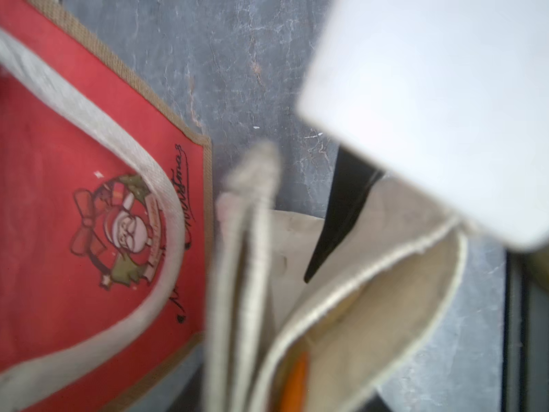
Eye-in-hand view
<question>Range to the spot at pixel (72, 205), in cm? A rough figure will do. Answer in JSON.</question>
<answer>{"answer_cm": 16}</answer>
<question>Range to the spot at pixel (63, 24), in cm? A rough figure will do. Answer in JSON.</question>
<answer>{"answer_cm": 15}</answer>
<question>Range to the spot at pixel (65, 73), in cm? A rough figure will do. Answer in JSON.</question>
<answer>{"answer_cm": 15}</answer>
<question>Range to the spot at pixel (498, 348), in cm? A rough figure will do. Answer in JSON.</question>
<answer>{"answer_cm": 25}</answer>
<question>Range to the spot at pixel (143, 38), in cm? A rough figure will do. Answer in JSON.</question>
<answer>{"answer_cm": 38}</answer>
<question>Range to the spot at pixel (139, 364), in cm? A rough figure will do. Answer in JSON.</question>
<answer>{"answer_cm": 19}</answer>
